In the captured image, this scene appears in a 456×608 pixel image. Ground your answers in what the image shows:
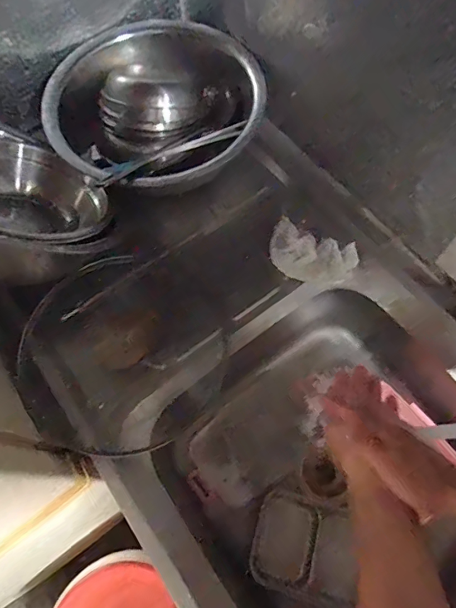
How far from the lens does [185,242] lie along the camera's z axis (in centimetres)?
68.4

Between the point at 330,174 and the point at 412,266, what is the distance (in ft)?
0.643

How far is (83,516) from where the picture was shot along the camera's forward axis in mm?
1203

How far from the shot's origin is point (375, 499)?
0.409 meters

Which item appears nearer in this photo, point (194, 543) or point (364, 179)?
point (194, 543)

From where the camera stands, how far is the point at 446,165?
1.657 feet

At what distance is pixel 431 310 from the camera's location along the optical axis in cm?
61.1

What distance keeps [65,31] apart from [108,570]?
115.4 cm

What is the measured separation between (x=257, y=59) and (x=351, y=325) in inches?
18.20

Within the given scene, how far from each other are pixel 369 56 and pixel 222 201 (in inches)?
11.65

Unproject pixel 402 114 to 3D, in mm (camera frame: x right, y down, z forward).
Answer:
(213, -231, 518)

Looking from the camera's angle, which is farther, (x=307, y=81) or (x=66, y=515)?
(x=66, y=515)

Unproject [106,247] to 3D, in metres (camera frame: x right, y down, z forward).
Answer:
(-0.188, -0.086, 0.657)

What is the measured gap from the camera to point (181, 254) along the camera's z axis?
0.676 meters

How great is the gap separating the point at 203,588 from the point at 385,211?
1.840ft

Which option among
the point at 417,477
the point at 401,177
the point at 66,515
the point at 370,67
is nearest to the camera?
the point at 417,477

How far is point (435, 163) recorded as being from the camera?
517 millimetres

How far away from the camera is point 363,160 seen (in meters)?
0.626

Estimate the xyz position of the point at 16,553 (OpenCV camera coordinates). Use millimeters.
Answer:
(-524, 618, 1055)

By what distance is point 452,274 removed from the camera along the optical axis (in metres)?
0.599

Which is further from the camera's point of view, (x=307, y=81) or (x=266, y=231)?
(x=266, y=231)

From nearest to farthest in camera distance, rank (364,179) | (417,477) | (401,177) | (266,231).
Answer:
(417,477) → (401,177) → (364,179) → (266,231)

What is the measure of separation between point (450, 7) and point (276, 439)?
2.061 feet
